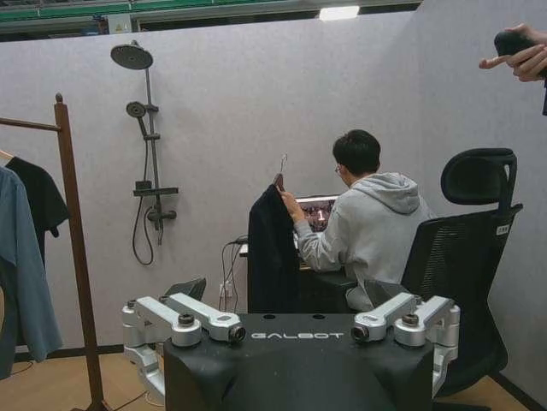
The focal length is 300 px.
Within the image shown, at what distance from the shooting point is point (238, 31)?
1.969m

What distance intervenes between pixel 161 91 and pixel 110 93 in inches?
13.21

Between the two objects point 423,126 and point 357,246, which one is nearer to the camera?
point 357,246

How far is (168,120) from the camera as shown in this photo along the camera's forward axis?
1.990 meters

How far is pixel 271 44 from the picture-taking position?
201.5 cm

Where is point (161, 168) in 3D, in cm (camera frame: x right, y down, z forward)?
(-75.2, -17.6, 199.4)

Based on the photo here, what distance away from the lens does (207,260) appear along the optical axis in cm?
201.4

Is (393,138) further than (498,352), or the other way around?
(393,138)

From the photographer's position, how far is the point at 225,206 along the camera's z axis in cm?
201.3

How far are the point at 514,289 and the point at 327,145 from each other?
126.7cm

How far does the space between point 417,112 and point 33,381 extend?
2.968 meters

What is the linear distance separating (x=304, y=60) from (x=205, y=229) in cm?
133.7

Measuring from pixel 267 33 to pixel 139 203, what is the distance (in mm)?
1434

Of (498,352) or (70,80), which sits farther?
(70,80)

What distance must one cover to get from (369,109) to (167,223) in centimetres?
159.3

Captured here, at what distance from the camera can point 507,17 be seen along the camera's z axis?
136.6 cm

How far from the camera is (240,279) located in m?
2.009

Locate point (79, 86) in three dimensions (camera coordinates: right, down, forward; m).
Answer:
(-1.297, -0.723, 1.967)

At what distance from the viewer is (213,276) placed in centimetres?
200.9

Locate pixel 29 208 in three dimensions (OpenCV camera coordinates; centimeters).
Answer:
(-81.5, 4.7, 98.3)

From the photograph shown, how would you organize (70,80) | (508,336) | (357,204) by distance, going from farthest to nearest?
(70,80), (508,336), (357,204)

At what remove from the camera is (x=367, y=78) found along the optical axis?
2.071m

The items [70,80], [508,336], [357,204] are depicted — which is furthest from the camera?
[70,80]
